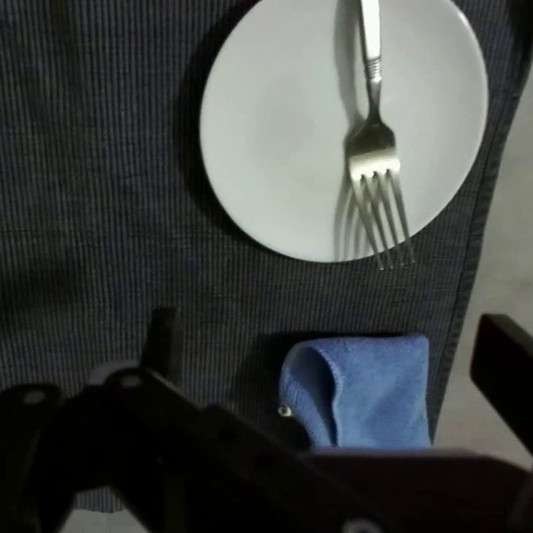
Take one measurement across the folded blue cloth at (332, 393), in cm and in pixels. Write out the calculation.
Actual size ≈ 8.8 cm
Edges: (278, 395), (426, 392)
Size in the image = √((426 - 278)² + (395 - 392)²) = 148 px
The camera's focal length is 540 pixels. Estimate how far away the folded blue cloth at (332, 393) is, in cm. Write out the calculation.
Distance = focal length · actual size / size in the image = 540 · 8.8 / 148 = 32.1 cm
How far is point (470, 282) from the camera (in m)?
0.31
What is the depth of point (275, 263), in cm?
29.7
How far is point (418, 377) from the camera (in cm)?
30.9
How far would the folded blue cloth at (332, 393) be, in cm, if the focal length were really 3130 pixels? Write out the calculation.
Distance = focal length · actual size / size in the image = 3130 · 8.8 / 148 = 186.1 cm
